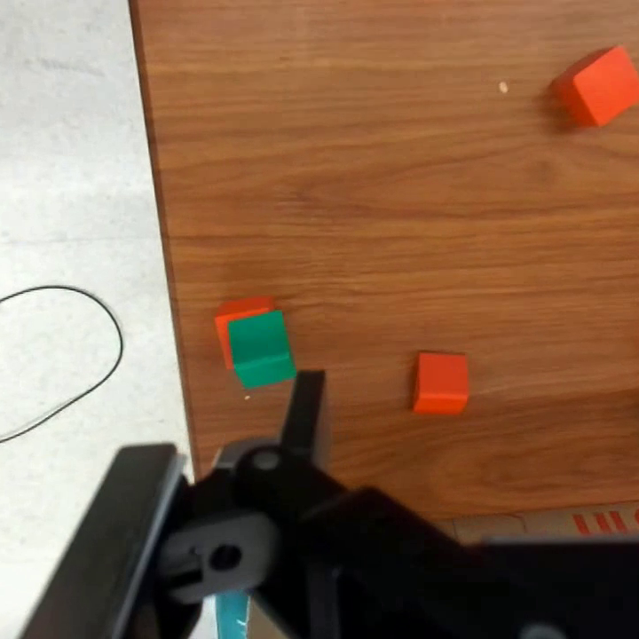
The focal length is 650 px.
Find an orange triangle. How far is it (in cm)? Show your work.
Pixel: (439, 383)
Opposite edges: (440, 352), (440, 414)
Apparent size = 414 - 352 = 62 px
Actual size ≈ 3.8 cm
Distance from the camera = focal length × actual size / apparent size = 650 × 3.8 / 62 = 39.8 cm
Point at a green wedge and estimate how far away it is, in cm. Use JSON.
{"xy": [261, 350], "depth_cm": 33.9}
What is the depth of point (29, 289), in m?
1.05
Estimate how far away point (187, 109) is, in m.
0.34
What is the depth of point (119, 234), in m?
1.06
